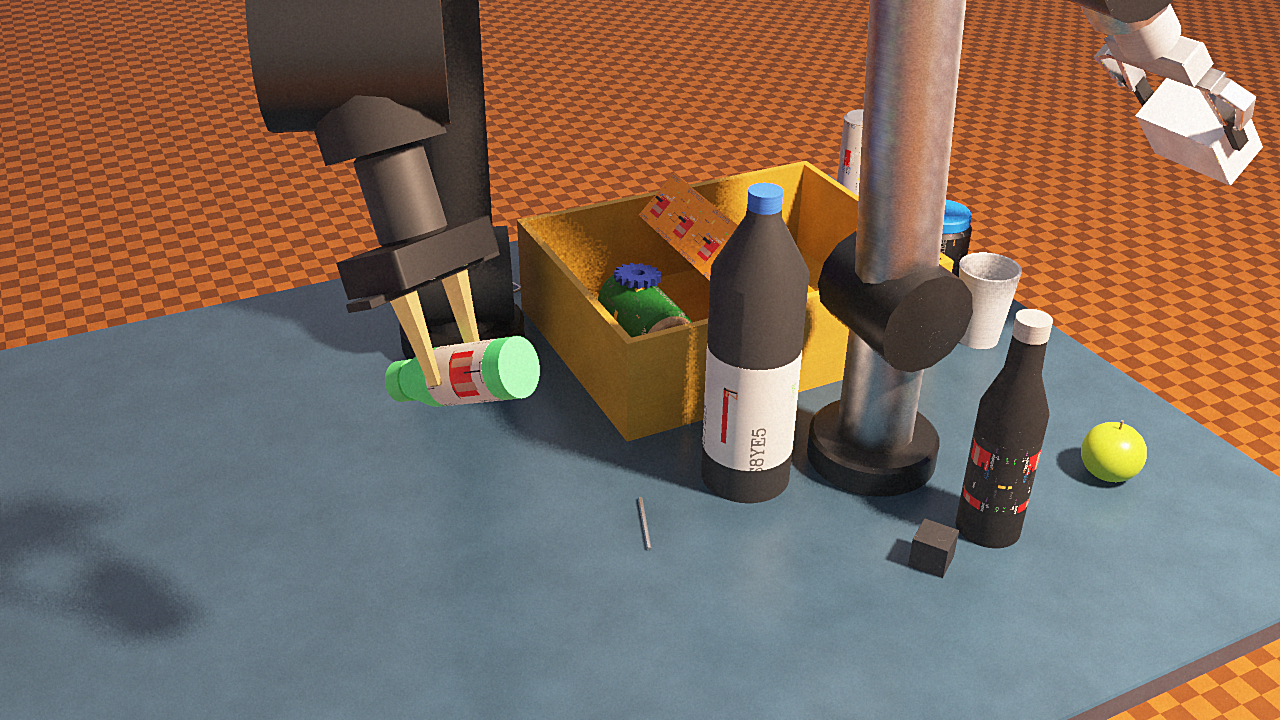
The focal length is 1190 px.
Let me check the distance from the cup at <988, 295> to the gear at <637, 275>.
About 40 centimetres

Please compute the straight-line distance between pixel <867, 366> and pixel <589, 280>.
About 46 centimetres

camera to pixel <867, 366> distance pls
About 111 centimetres

